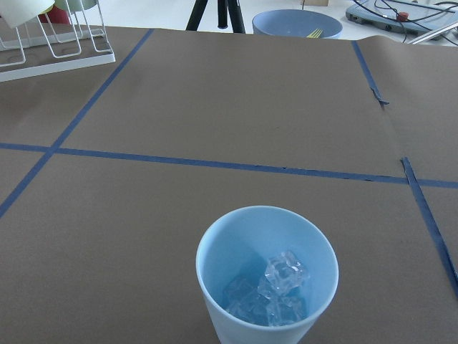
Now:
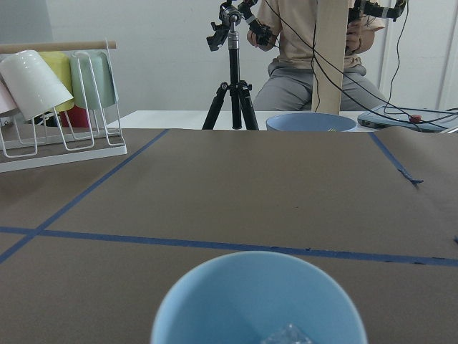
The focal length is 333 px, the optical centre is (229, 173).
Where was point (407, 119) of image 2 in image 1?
[394, 16]
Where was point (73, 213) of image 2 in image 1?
[80, 130]
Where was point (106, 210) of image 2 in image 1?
[110, 128]
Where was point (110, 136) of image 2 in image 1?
[94, 38]
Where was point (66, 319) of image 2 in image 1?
[101, 225]
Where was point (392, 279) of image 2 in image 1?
[346, 194]
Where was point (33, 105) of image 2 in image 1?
[17, 14]
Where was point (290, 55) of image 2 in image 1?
out of view
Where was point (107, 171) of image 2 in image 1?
[101, 83]
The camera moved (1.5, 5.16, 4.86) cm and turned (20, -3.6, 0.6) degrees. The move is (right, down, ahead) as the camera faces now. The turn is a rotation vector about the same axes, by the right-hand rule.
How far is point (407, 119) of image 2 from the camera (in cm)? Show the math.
Match in image 1: (394, 16)
Lens distortion: small
Without the rotation = (394, 16) rotated by (-20, 3.6, -0.6) degrees = (403, 138)
Parallax in y = 138 − 119 = 19 px
Pixels from centre = 138 − 173 = -35 px
Depth = (focal length × move down − pixels from centre × move ahead) ÷ parallax = (333 × 5.16 − (-35) × 4.86) ÷ 19 = (1718.28 − (-170.1)) ÷ 19 = 1888.38 ÷ 19 = 99.4 cm
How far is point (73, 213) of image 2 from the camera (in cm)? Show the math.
Match in image 1: (80, 130)
Lens distortion: small
Without the rotation = (80, 130) rotated by (-20, 3.6, -0.6) degrees = (103, 249)
Parallax in y = 249 − 213 = 36 px
Pixels from centre = 249 − 173 = 76 px
Depth = (focal length × move down − pixels from centre × move ahead) ÷ parallax = (333 × 5.16 − 76 × 4.86) ÷ 36 = (1718.28 − 369.36) ÷ 36 = 1348.92 ÷ 36 = 37.5 cm
